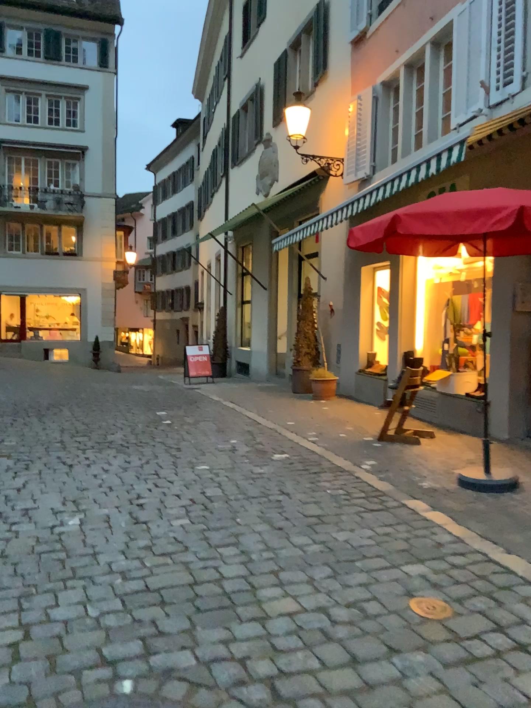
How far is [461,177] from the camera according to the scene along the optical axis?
4.25 m

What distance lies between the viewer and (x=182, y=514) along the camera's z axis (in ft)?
12.2

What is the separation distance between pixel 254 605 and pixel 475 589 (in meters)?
1.08

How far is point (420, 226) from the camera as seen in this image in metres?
3.78

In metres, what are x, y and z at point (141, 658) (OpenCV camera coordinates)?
(-0.44, 1.12, 2.11)

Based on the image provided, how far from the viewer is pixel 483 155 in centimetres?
406

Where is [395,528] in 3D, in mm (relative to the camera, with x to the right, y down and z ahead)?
(796, 1104, 3557)

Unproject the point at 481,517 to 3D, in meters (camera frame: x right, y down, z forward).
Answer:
(1.38, 1.09, 3.73)

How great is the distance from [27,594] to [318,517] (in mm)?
1807

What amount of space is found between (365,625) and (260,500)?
5.57ft

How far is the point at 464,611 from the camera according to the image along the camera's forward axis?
8.45 ft

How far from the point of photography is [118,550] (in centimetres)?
308

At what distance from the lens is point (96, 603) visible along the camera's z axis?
2.50 metres

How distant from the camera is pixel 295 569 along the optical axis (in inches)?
115

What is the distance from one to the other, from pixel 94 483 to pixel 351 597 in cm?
236

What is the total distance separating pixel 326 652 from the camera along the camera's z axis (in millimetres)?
2215
